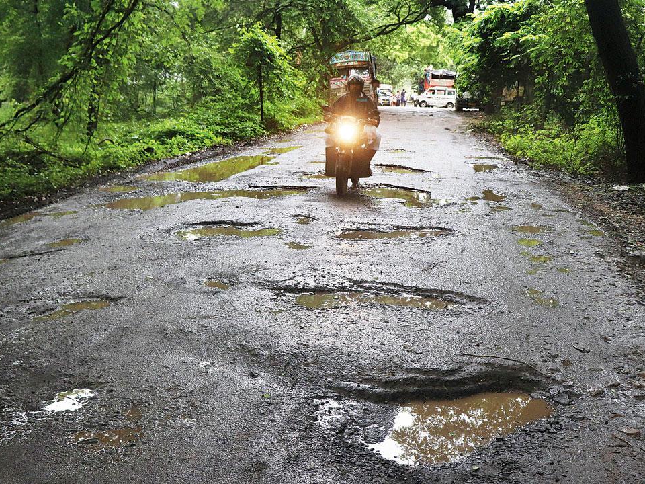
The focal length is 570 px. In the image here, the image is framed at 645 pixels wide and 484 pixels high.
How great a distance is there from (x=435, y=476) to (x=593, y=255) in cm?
412

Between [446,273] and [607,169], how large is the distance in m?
6.89

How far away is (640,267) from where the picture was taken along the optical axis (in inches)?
215

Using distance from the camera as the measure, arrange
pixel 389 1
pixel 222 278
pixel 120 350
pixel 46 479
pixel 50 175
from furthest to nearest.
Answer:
pixel 389 1, pixel 50 175, pixel 222 278, pixel 120 350, pixel 46 479

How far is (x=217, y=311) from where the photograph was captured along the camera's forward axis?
14.2 ft

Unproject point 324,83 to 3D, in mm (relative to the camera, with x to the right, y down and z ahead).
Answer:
(84, -8515, 30443)

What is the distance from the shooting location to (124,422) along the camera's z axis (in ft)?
9.54

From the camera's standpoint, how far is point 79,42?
10206mm

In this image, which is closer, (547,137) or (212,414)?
(212,414)

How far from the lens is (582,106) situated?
11733 mm

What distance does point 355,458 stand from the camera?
2637 mm

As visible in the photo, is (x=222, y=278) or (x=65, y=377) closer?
(x=65, y=377)

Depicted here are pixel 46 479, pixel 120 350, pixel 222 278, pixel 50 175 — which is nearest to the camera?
pixel 46 479

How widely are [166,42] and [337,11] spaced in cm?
1081

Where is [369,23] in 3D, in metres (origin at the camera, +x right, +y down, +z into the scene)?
(1.95, -9.15, 23.86)

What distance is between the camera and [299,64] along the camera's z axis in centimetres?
2599

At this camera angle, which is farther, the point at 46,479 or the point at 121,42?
the point at 121,42

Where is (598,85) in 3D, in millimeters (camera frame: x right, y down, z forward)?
(4975, -2819, 10329)

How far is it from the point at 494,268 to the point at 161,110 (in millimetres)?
19677

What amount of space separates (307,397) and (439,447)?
2.50 ft

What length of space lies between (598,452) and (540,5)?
14.9 m

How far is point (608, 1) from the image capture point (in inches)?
346

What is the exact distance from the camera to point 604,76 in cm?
1017
